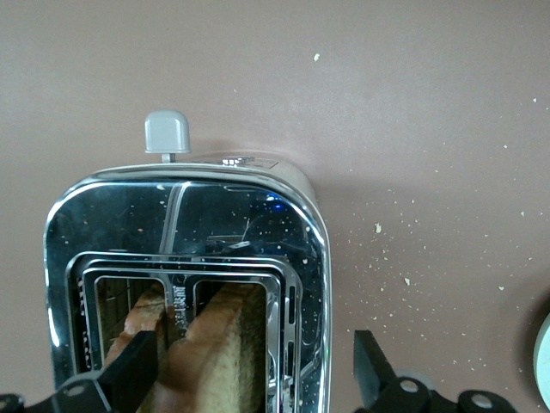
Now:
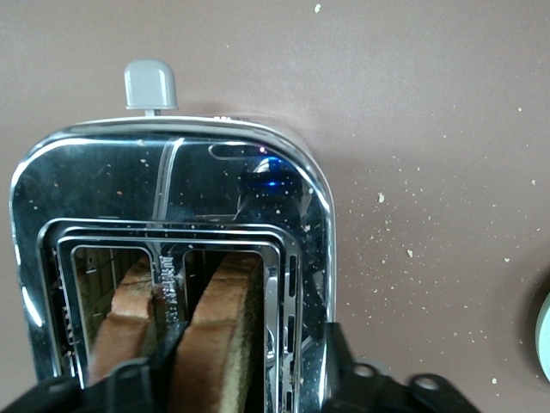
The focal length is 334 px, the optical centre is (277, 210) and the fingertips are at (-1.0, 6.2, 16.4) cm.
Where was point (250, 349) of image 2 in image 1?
[254, 370]
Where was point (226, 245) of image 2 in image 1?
[232, 276]
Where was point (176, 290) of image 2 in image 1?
[187, 317]
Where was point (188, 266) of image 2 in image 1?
[198, 295]
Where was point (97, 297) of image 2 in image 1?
[113, 322]
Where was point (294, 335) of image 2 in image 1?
[293, 360]
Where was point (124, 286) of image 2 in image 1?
[136, 309]
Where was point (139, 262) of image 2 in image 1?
[152, 288]
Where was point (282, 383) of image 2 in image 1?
[282, 406]
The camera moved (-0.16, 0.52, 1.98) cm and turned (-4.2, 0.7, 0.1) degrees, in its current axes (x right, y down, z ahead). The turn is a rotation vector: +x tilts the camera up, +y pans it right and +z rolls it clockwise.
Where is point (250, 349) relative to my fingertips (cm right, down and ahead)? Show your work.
In image 1: (254, 370)
Lens distortion: small
With the camera's turn undone = (254, 370) rotated by (4.2, -0.7, -0.1) degrees = (251, 341)
Parallax in y = 341 − 349 = -8 px, too small to triangulate
Estimated depth ≈ 16.2 cm
Right of the camera = (x − centre x) × depth / focal length = (250 − 277) × 16.2 / 334 = -1.3 cm
Down from the camera = (y − centre y) × depth / focal length = (349 − 210) × 16.2 / 334 = 6.7 cm
Offset = (right, down, depth) − fingertips = (-1.3, 6.7, 16.2) − (-1.0, 6.2, 16.4) = (-0.3, 0.5, -0.2) cm
Between the fingers? yes
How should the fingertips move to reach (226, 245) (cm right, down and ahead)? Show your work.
In image 1: (232, 276)
Lens distortion: small
With the camera's turn undone = (232, 276) rotated by (4.2, -0.7, -0.1) degrees = (228, 251)
Parallax in y = 251 − 245 = 6 px, too small to triangulate
Estimated depth ≈ 14.6 cm
Right of the camera = (x − centre x) × depth / focal length = (226 − 277) × 14.6 / 334 = -2.2 cm
Down from the camera = (y − centre y) × depth / focal length = (245 − 210) × 14.6 / 334 = 1.5 cm
Offset = (right, down, depth) − fingertips = (-2.2, 1.5, 14.6) − (-1.0, 6.2, 16.4) = (-1.2, -4.7, -1.8) cm
Between the fingers? no
